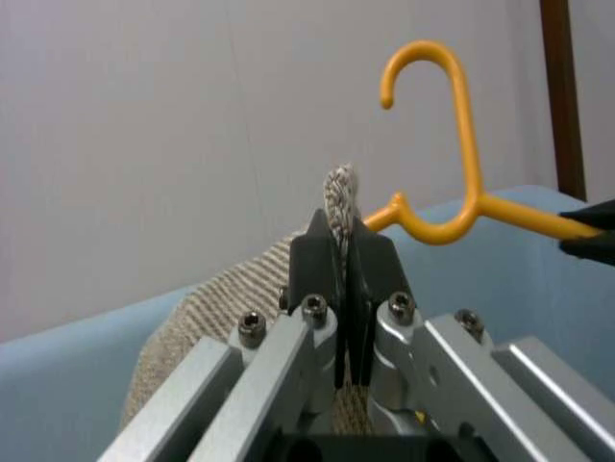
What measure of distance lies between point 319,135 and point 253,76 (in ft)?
0.636

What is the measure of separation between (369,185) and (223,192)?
36.6 centimetres

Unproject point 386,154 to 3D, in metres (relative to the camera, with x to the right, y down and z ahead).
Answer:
(0.208, -0.154, 0.789)

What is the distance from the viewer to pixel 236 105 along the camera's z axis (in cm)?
75.7

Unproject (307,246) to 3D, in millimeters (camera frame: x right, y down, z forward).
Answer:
(1, 3, 117)

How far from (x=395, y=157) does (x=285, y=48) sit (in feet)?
1.110

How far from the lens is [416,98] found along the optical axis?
776 millimetres

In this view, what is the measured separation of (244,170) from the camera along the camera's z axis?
30.15 inches

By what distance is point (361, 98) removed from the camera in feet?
2.516

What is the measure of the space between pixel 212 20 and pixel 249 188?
31.1 centimetres

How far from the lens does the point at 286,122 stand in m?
0.769

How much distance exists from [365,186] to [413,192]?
130 millimetres

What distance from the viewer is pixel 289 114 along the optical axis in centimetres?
76.7

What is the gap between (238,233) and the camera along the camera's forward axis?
77.1 centimetres

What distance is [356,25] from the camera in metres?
0.743

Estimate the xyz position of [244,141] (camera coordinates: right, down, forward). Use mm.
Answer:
(-148, -172, 765)

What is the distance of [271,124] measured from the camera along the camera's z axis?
2.516 feet

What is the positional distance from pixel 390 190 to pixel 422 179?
0.090 m
